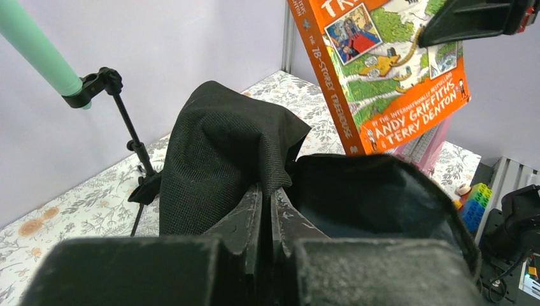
Give me the depth of the surface at 397,128. I need it in inches. Digits only.
Answer:
10.4
What distance separates the surface at 74,54 from the camera (inches)? Digits only.
Answer:
19.6
Let me know the depth of the surface at 430,132. I need it in inches. Digits only.
Answer:
22.3
The surface at 218,18 and the surface at 280,204: which one is nearer to the camera?
Answer:
surface at 280,204
